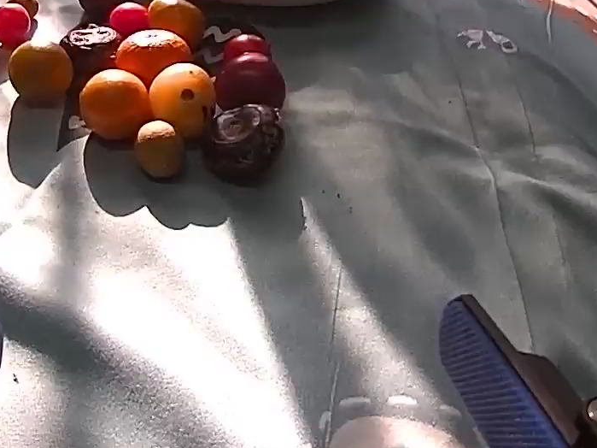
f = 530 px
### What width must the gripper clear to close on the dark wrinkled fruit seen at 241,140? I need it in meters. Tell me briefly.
The true width of the dark wrinkled fruit seen at 241,140 is 0.040 m.

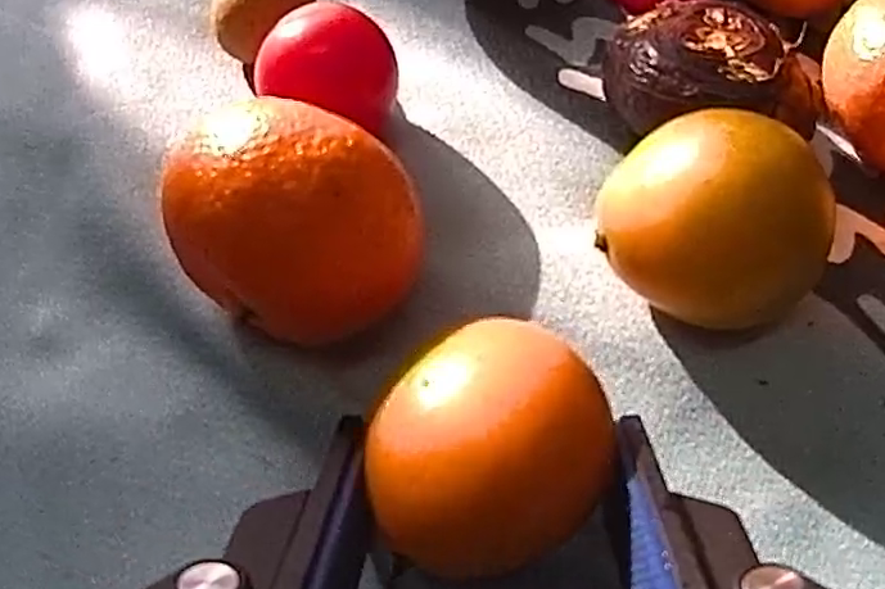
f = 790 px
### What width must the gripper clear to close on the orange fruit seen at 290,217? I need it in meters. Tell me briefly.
The true width of the orange fruit seen at 290,217 is 0.044 m.

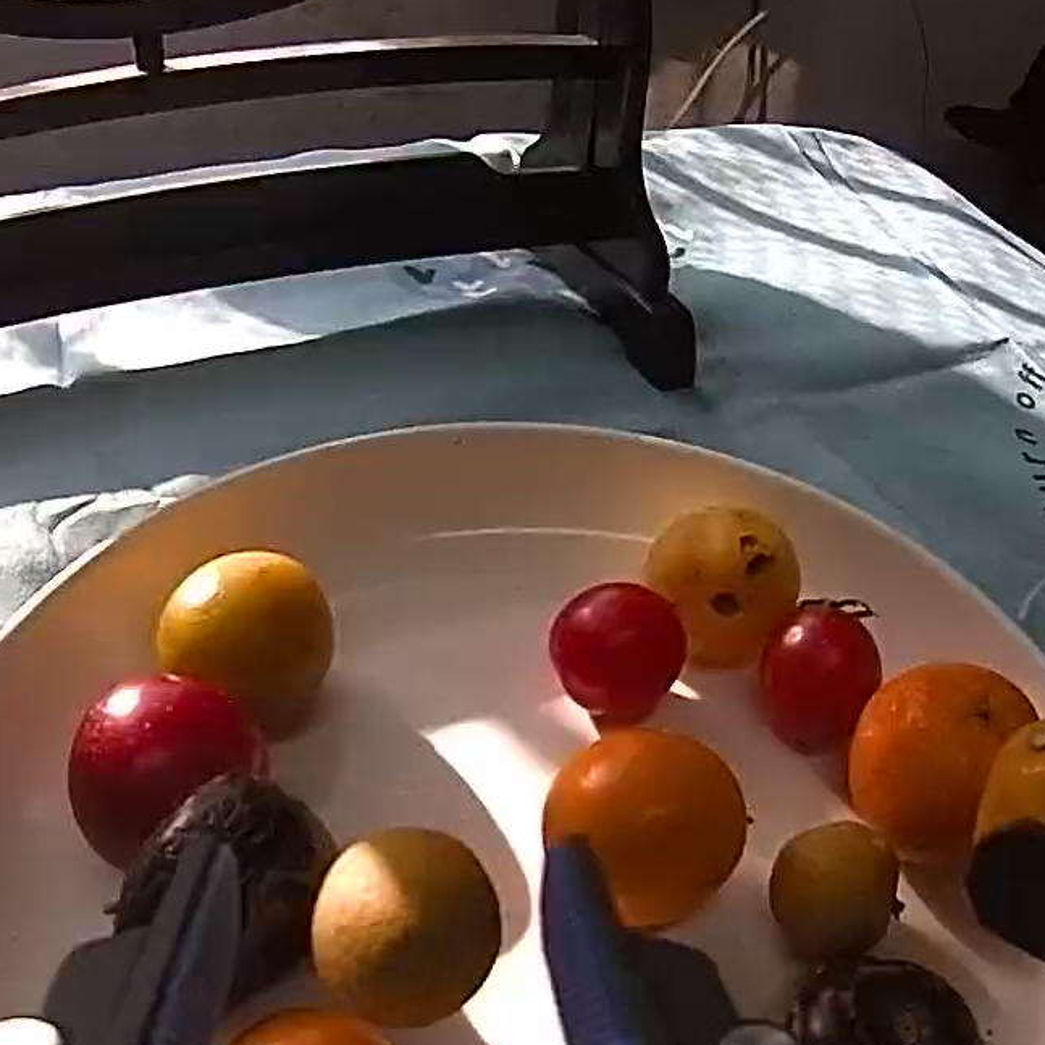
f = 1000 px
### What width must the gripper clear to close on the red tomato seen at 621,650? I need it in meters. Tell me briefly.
The true width of the red tomato seen at 621,650 is 0.031 m.

